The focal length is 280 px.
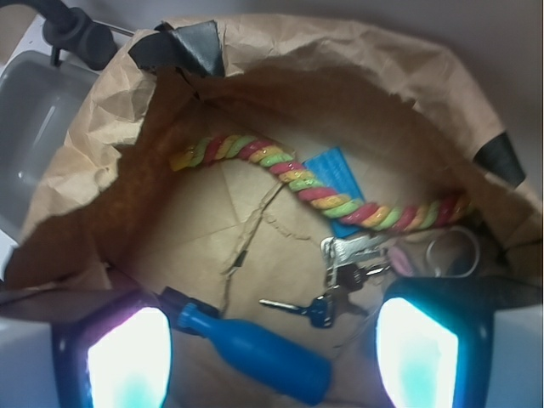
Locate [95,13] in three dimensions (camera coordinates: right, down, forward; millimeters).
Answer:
(-156, -185, 246)

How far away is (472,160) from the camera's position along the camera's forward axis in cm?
10.7

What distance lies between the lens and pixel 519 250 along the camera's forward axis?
0.419 feet

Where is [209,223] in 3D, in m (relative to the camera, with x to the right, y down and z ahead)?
(-0.039, 0.013, 0.221)

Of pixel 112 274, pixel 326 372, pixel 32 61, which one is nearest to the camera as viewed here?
pixel 326 372

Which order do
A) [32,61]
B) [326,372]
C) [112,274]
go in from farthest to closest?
[32,61] → [112,274] → [326,372]

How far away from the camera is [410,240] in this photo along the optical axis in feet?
0.648

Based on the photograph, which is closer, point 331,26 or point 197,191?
point 331,26

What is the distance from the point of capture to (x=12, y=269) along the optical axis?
10.2cm

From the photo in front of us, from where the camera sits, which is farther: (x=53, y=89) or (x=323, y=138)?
(x=53, y=89)

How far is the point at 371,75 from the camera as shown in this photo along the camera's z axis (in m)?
0.126

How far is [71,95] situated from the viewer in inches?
12.21

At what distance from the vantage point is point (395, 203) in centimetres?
20.5

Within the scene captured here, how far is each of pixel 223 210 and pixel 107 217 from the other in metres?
0.089

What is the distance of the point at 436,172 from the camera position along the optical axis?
19.4 cm

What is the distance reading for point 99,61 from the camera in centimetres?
26.0

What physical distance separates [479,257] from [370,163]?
9.8 centimetres

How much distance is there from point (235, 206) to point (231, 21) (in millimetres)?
129

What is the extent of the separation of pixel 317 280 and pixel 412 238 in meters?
0.074

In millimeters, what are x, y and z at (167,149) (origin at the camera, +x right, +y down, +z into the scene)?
(-74, -47, 223)

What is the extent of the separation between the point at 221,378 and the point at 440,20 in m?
0.260

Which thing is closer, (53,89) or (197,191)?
(197,191)

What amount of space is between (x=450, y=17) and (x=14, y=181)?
45.7cm
